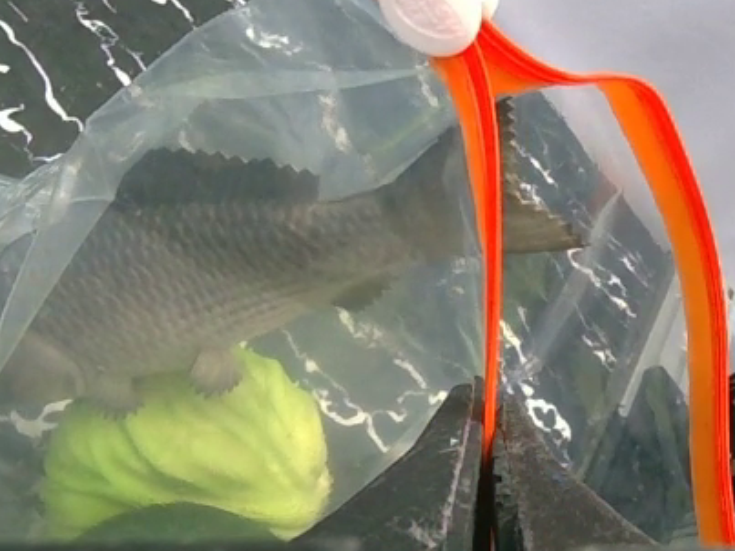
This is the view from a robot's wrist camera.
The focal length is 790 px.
Q: Depth of point (75, 227) from the viewer?
A: Depth: 37.6 cm.
Q: I need to know: is point (652, 296) over 110 cm from the camera?
A: no
Q: Point (2, 81) and point (394, 413): distance?
A: I get 24.5 cm.
Q: Which of point (662, 522) and point (77, 291) is at the greater distance from the camera?
A: My answer is point (662, 522).
Q: From this vantage point, how far off is point (2, 81)?
A: About 38.8 cm.
Q: Compute the depth of point (597, 316) in camera coordinates.
A: I'd say 60.2 cm.
Q: In this image, is point (394, 413) over 92 cm away from the camera?
A: no
